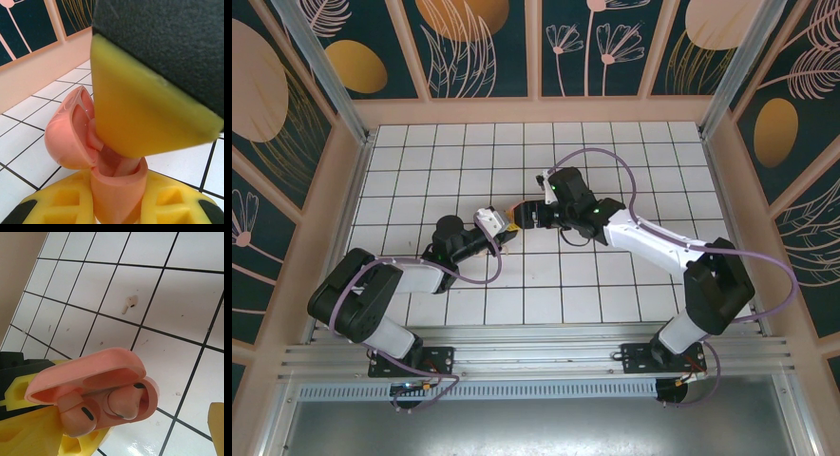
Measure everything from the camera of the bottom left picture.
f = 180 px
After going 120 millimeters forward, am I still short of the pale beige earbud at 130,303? Yes
